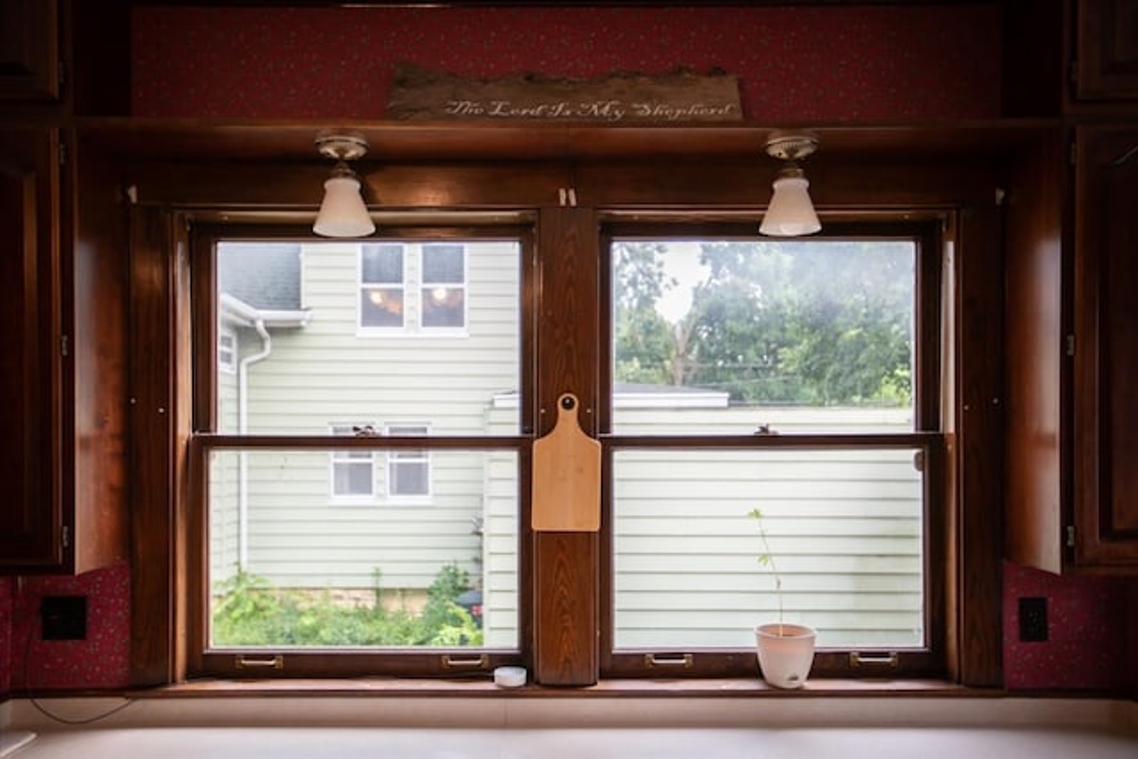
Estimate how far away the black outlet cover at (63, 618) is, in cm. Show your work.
Endpoints: (40, 618), (88, 618)
Real size ~ 11.3 cm
Apparent size = 88 - 40 = 48 px
Focal length ~ 890 px
Depth = focal length * real size / apparent size = 890 * 11.3 / 48 = 209.5 cm
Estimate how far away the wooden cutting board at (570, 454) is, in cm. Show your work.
Endpoints: (566, 392), (566, 533)
Real size ~ 33.0 cm
Apparent size = 533 - 392 = 141 px
Depth = focal length * real size / apparent size = 890 * 33.0 / 141 = 208.3 cm
